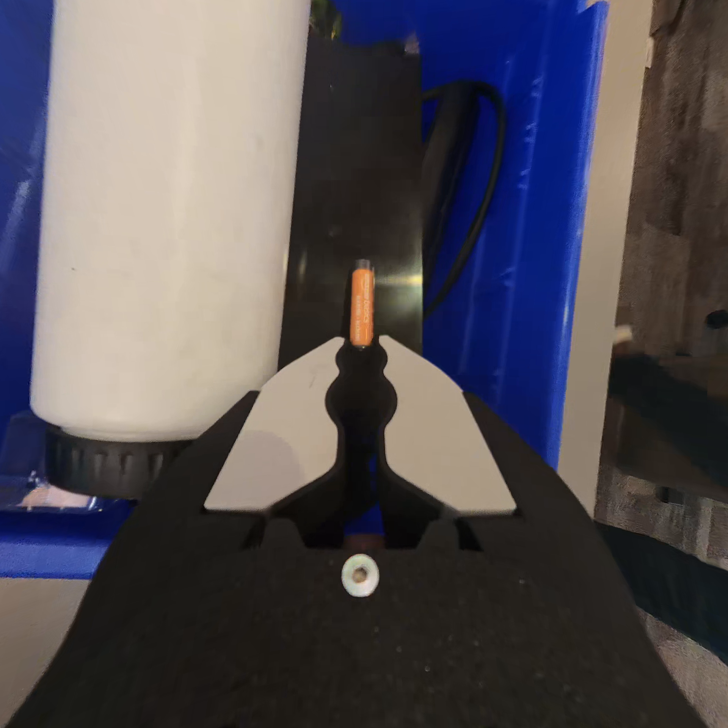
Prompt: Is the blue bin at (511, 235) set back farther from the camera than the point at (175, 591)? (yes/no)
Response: Yes

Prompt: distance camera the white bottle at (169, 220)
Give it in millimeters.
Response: 81 mm

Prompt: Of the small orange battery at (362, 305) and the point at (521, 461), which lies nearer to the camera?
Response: The point at (521, 461)

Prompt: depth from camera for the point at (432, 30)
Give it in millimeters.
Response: 158 mm

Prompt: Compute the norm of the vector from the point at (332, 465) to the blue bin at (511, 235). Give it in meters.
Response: 0.133 m

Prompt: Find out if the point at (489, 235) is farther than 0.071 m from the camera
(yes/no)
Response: Yes

